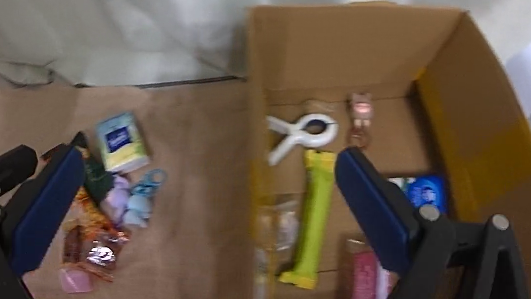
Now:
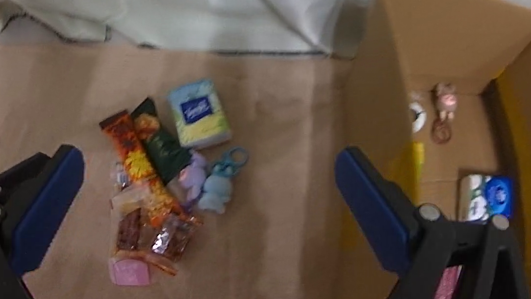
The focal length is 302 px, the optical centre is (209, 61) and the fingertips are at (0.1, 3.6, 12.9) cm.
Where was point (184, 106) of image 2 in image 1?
[108, 136]
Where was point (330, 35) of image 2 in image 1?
[237, 61]
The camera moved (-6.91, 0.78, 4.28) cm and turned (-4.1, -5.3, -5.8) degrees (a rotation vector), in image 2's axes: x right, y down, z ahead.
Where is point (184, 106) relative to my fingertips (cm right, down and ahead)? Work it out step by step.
Match in image 1: (108, 136)
Lens distortion: too large to triangulate
Estimated depth: about 30.3 cm
Right of the camera = (x - centre x) * depth / focal length = (184 - 209) * 30.3 / 302 = -2.5 cm
Down from the camera = (y - centre y) * depth / focal length = (106 - 61) * 30.3 / 302 = 4.5 cm
Offset = (right, down, depth) - fingertips = (-2.5, 4.5, 30.3) - (0.1, 3.6, 12.9) = (-2.6, 0.9, 17.4) cm
Between the fingers? no
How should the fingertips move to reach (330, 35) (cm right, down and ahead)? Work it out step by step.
Match in image 1: (237, 61)
Lens distortion: too large to triangulate
Estimated depth: about 33.3 cm
Right of the camera: about 14.2 cm
Down from the camera: about -3.1 cm
Offset = (right, down, depth) - fingertips = (14.2, -3.1, 33.3) - (0.1, 3.6, 12.9) = (14.1, -6.7, 20.4) cm
Between the fingers? no
